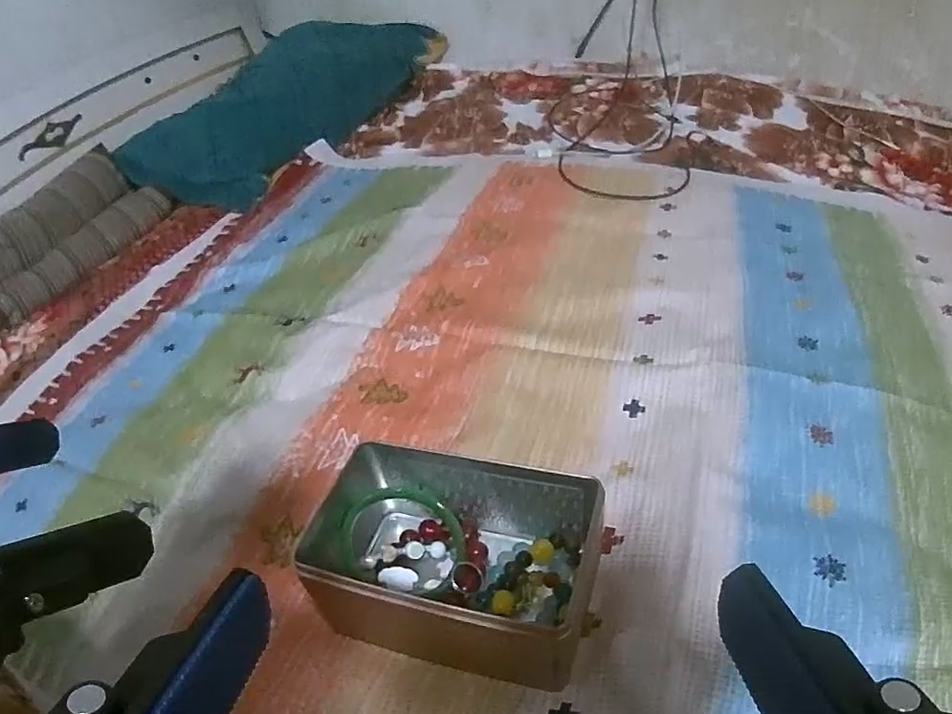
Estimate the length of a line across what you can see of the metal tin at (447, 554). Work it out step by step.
Real size: about 10.9 cm
Opposite edges: (424, 658), (469, 458)
Apparent size = sqrt((469 - 424)^2 + (658 - 458)^2) = 205 px
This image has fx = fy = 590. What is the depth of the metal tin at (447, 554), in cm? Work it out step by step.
Distance = focal length * real size / apparent size = 590 * 10.9 / 205 = 31.4 cm
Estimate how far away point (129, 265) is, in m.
0.689
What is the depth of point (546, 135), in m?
0.831
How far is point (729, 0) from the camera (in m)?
0.788
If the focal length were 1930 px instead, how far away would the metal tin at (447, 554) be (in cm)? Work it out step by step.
Distance = focal length * real size / apparent size = 1930 * 10.9 / 205 = 102.6 cm
